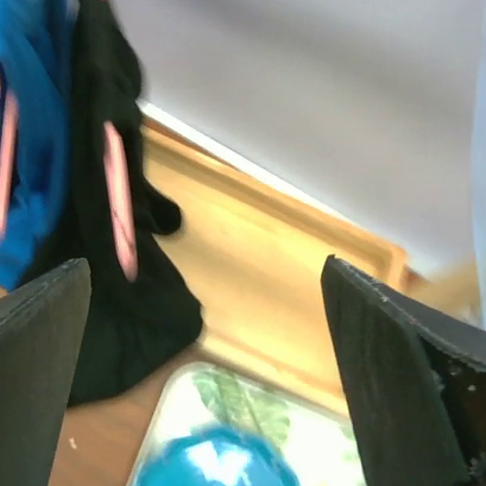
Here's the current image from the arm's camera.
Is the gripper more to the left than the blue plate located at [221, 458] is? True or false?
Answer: True.
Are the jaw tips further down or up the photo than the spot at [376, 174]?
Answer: Down.
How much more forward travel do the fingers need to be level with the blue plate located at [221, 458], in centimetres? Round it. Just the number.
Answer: 4
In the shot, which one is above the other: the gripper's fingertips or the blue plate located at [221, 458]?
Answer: The gripper's fingertips.
